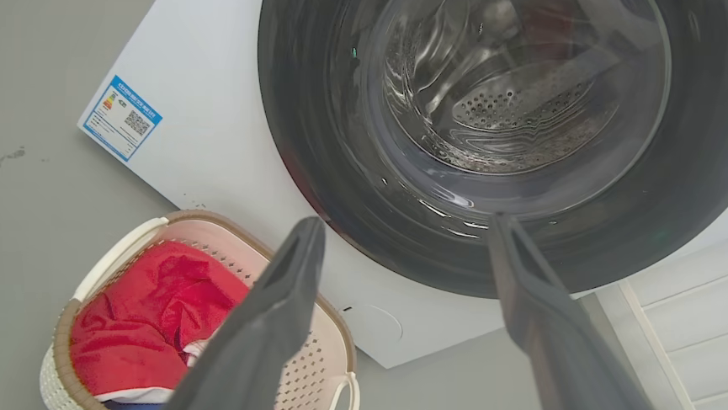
Input: Is the surface at 294,205 less than 10 inches out from the lens?
Output: no
Input: Which lies at the greater depth: the surface at 55,63 or the surface at 600,168? Reply in plain English.
Output: The surface at 55,63 is the farther one.
Input: What is the direct line distance between the surface at 294,205 and the surface at 600,168? Reply in plain English.
Output: ~15.2 inches
Input: If I'm looking through this camera, how far away is the surface at 111,80? Reply in plain English.
Output: Estimated at 20.8 inches.
